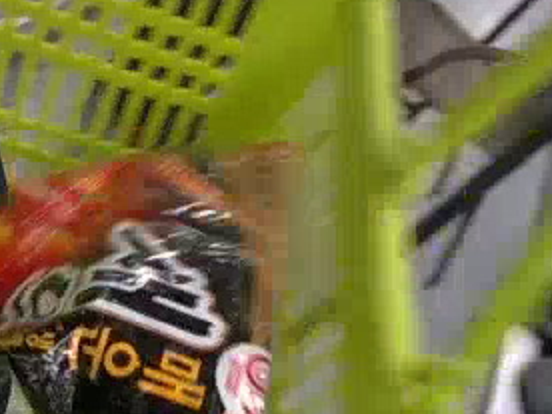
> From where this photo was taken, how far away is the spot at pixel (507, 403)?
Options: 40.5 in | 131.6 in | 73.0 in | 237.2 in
73.0 in
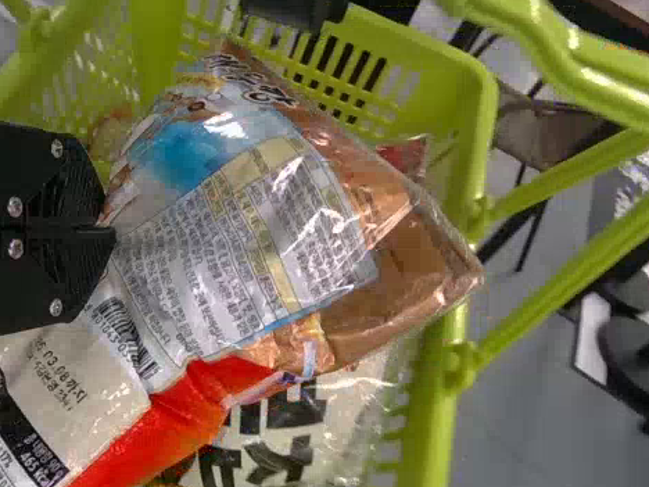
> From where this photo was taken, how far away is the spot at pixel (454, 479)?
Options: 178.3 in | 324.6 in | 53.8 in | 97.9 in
53.8 in
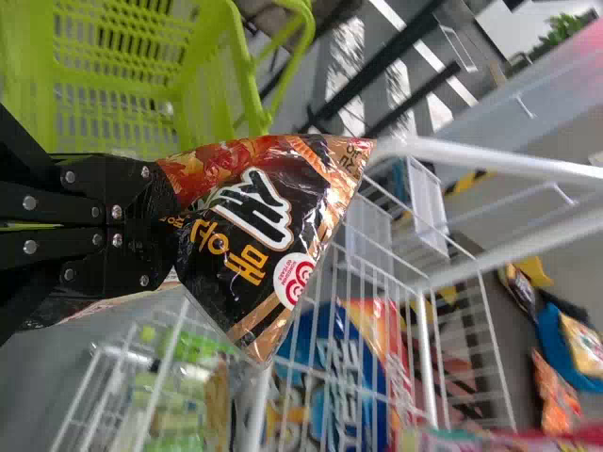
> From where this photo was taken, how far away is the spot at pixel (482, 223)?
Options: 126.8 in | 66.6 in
66.6 in
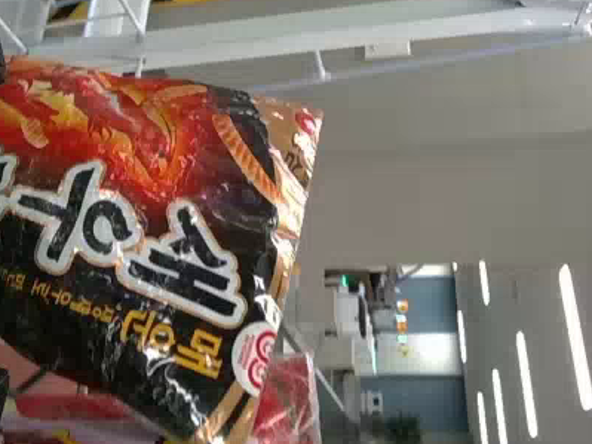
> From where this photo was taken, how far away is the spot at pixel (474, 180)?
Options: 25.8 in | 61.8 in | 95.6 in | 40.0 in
61.8 in
